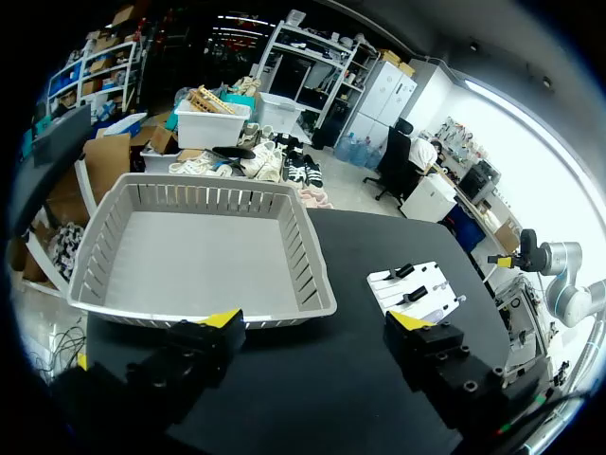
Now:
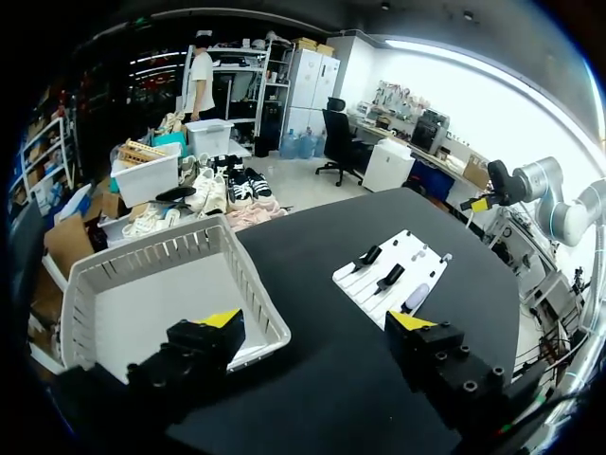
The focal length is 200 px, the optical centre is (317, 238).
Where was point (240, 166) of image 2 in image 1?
[299, 150]
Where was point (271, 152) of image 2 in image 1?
[326, 147]
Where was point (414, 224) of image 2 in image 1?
[443, 260]
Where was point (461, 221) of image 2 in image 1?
[479, 276]
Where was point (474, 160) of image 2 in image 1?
[510, 224]
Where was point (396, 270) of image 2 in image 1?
[420, 291]
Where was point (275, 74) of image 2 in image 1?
[353, 76]
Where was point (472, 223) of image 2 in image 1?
[487, 282]
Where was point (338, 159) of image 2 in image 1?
[386, 177]
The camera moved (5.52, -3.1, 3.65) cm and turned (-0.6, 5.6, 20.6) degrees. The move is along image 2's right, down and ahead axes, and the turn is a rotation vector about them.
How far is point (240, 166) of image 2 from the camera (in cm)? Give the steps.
Match in image 1: (299, 150)
Lens distortion: too large to triangulate
Estimated depth ≈ 105.5 cm
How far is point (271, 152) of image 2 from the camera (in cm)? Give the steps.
Match in image 1: (326, 147)
Lens distortion: too large to triangulate
Estimated depth ≈ 307.6 cm
